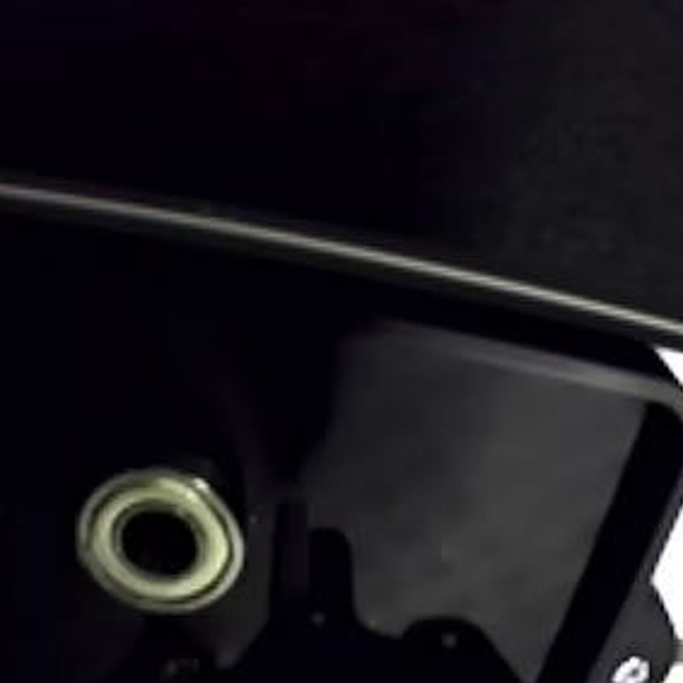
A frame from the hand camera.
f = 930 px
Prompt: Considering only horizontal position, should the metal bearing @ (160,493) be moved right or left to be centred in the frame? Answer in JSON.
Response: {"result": "right"}

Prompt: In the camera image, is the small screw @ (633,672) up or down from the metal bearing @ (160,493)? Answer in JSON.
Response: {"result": "down"}

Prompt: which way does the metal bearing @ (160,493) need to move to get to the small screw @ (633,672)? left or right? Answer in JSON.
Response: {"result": "right"}

